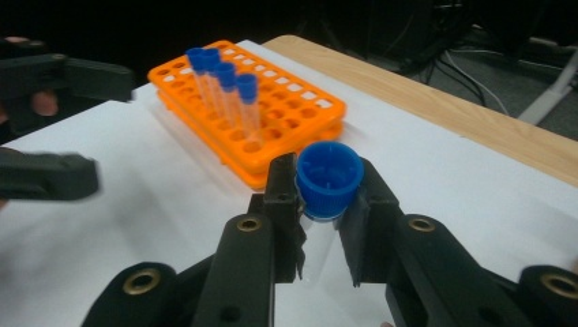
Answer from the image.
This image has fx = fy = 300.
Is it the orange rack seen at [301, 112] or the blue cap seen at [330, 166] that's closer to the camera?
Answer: blue cap
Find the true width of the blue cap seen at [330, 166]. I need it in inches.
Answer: 0.7
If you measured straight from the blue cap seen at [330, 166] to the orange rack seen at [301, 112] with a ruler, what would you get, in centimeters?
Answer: 21.8
